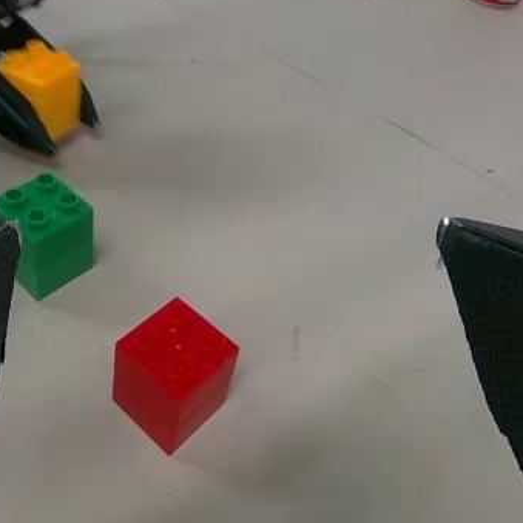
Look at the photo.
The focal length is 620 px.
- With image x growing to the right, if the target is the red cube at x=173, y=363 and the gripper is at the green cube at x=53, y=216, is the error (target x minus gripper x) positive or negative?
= positive
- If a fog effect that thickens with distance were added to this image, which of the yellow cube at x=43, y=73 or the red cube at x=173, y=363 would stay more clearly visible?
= the red cube
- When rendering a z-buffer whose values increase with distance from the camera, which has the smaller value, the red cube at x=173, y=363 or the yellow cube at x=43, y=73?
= the red cube
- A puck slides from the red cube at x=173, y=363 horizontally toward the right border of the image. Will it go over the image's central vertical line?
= yes
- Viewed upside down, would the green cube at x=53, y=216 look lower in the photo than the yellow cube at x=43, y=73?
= no
